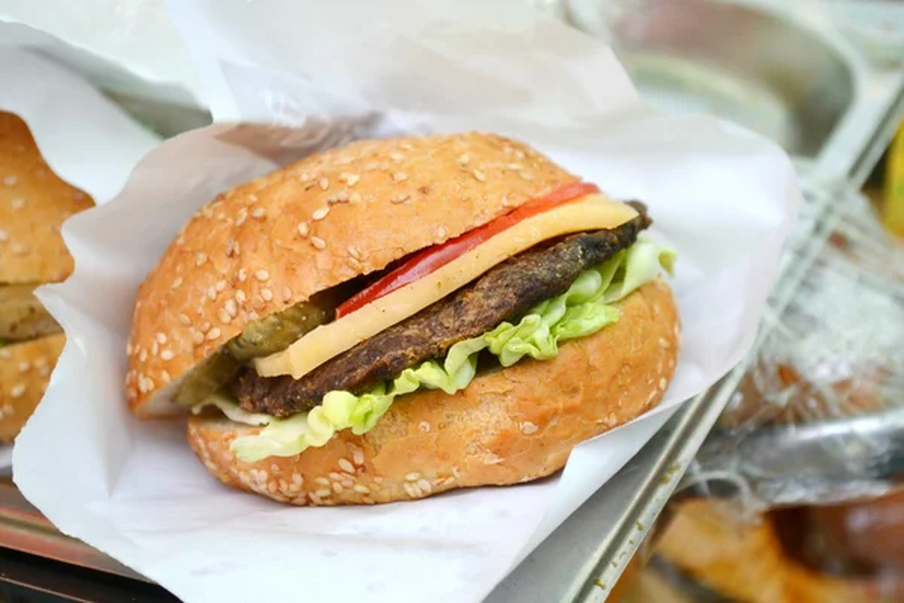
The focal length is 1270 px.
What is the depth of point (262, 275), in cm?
27.8
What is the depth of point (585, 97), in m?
0.319
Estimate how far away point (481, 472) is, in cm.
26.9
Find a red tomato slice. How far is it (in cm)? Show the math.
Pixel: (460, 246)
Edges: (336, 309), (586, 183)
Size in pixels = √((586 - 336)² + (309 - 183)²) = 280 px
Physical size ≈ 6.0 cm
Depth = focal length · physical size / size in pixels = 1270 · 6.0 / 280 = 27.2 cm
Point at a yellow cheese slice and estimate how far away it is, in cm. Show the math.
Pixel: (442, 282)
Edges: (258, 373), (616, 201)
Size in pixels = √((616 - 258)² + (373 - 201)²) = 397 px
Physical size ≈ 8.5 cm
Depth = focal length · physical size / size in pixels = 1270 · 8.5 / 397 = 27.2 cm
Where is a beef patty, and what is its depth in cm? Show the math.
Pixel: (443, 320)
Edges: (250, 410), (648, 223)
Size in pixels = √((648 - 250)² + (410 - 223)²) = 440 px
Physical size ≈ 9.3 cm
Depth = focal length · physical size / size in pixels = 1270 · 9.3 / 440 = 26.8 cm
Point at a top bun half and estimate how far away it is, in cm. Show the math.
Pixel: (317, 237)
Edges: (131, 332), (516, 142)
Size in pixels = √((516 - 131)² + (332 - 142)²) = 429 px
Physical size ≈ 9.5 cm
Depth = focal length · physical size / size in pixels = 1270 · 9.5 / 429 = 28.1 cm
